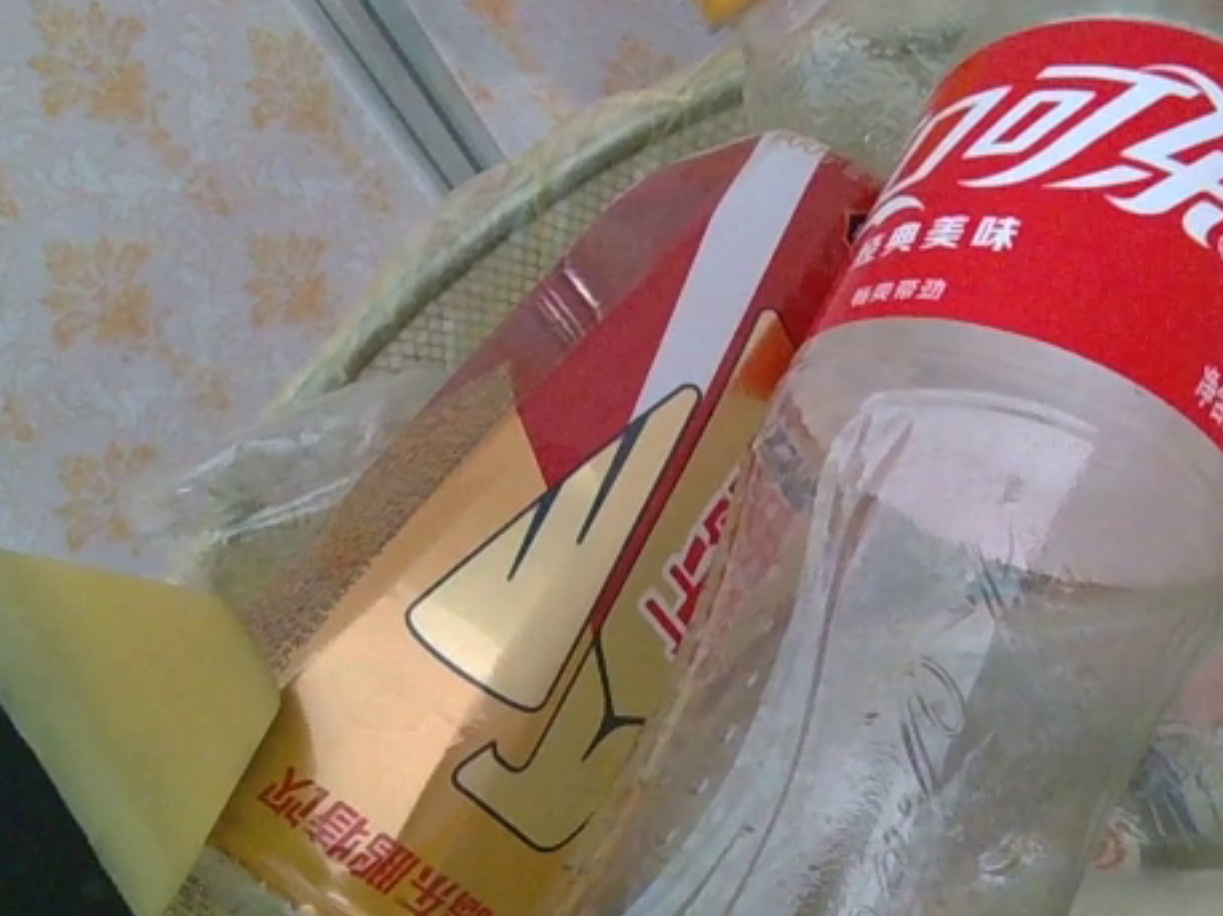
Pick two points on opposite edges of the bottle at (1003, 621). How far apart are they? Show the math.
True size ≈ 5.3 cm
Edges: (738, 504), (1170, 695)
Size in the image = sqrt((1170 - 738)^2 + (695 - 504)^2) = 472 px
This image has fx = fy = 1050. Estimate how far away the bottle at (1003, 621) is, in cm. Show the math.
Distance from the camera = focal length * true size / size in the image = 1050 * 5.3 / 472 = 11.8 cm
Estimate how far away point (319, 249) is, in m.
0.55
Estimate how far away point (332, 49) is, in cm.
51.9
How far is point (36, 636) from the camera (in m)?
0.09
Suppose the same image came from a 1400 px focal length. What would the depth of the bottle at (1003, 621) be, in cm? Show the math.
Distance from the camera = focal length * true size / size in the image = 1400 * 5.3 / 472 = 15.7 cm
